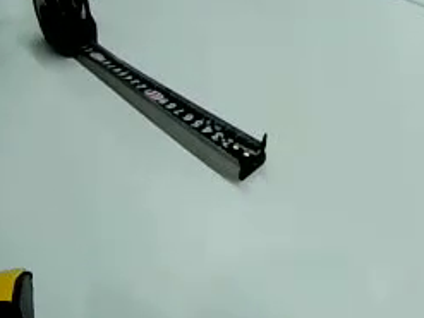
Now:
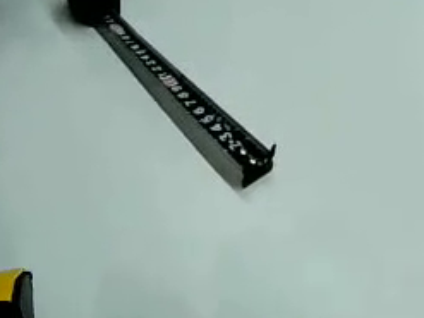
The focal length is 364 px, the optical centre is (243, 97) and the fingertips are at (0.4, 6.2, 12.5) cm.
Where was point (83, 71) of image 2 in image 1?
[65, 96]
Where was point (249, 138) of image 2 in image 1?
[241, 134]
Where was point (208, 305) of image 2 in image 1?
[207, 304]
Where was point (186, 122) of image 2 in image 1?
[176, 129]
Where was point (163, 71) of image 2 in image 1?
[148, 87]
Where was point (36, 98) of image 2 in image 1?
[25, 123]
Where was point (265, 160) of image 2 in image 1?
[258, 151]
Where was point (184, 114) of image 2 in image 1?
[173, 122]
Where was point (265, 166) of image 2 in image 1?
[259, 157]
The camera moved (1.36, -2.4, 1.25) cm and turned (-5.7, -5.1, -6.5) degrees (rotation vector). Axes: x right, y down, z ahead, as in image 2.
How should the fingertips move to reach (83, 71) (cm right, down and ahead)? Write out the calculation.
Same point in image 1: (65, 96)
Lens distortion: large, but it mostly cancels out here
Without the rotation = (65, 96) rotated by (5.7, 5.1, 6.5) degrees = (106, 43)
Disparity in y = 43 - 71 = -28 px
Pixels from centre = 43 - 97 = -54 px
Depth = (focal length * move down - pixels from centre * move ahead) / disparity = (364 * (-2.4) - (-54) * 1.25) / (-28) = (-873.6 - (-67.5)) / (-28) = -806.1 / (-28) = 28.8 cm
Right of the camera: about -13.6 cm
Down from the camera: about -2.2 cm
From the fingertips = (right, down, depth) - fingertips = (-13.6, -2.2, 28.8) - (0.4, 6.2, 12.5) = (-14.0, -8.4, 16.3) cm
Between the fingers? no
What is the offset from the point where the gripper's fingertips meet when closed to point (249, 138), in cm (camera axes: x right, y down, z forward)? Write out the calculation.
Same point in image 1: (241, 134)
Lens distortion: small
Without the rotation = (241, 134) rotated by (5.7, 5.1, 6.5) degrees = (271, 99)
Disparity in y = 99 - 138 = -39 px
Pixels from centre = 99 - 97 = 2 px
Depth = (focal length * move down - pixels from centre * move ahead) / disparity = (364 * (-2.4) - 2 * 1.25) / (-39) = (-873.6 - 2.5) / (-39) = -876.1 / (-39) = 22.5 cm
Right of the camera = (x - centre x) * depth / focal length = (249 - 243) * 22.5 / 364 = 0.4 cm
Down from the camera = (y - centre y) * depth / focal length = (138 - 97) * 22.5 / 364 = 2.5 cm
From the fingertips = (right, down, depth) - fingertips = (0.4, 2.5, 22.5) - (0.4, 6.2, 12.5) = (0.0, -3.7, 10.0) cm
Between the fingers? no
